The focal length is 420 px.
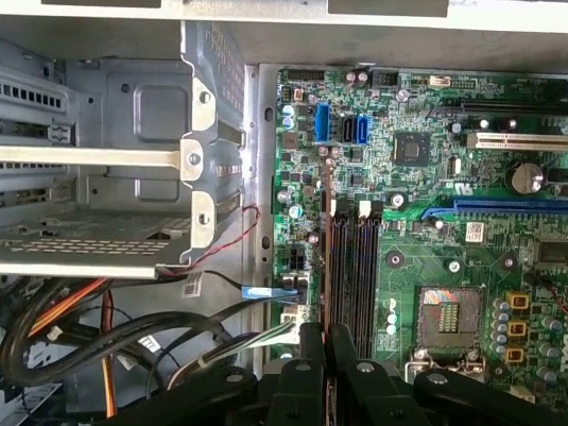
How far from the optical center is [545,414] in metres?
0.087

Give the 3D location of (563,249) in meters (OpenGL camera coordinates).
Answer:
(0.184, -0.024, -0.269)

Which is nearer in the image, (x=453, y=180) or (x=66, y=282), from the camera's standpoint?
(x=66, y=282)

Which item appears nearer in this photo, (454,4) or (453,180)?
(454,4)

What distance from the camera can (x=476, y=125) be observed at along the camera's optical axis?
0.259 metres

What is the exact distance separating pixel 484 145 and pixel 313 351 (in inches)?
7.17

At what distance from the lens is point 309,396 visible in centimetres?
9.4

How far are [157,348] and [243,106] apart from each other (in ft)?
0.563

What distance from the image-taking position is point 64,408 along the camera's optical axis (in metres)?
0.285

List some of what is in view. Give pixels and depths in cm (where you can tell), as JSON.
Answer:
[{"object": "metal drive cage", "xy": [115, 160], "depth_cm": 13.0}, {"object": "ram", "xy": [326, 236]}, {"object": "empty processor socket", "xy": [445, 314], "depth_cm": 27.7}]

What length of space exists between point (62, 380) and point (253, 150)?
0.209 meters

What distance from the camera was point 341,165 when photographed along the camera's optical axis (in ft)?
0.873

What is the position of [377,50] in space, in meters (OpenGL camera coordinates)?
(0.050, 0.086, -0.220)

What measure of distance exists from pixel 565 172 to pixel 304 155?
6.48 inches

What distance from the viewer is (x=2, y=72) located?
209 millimetres

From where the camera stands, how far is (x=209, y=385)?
10.3cm

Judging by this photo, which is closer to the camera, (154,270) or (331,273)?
(154,270)

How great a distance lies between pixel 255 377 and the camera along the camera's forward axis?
0.106m
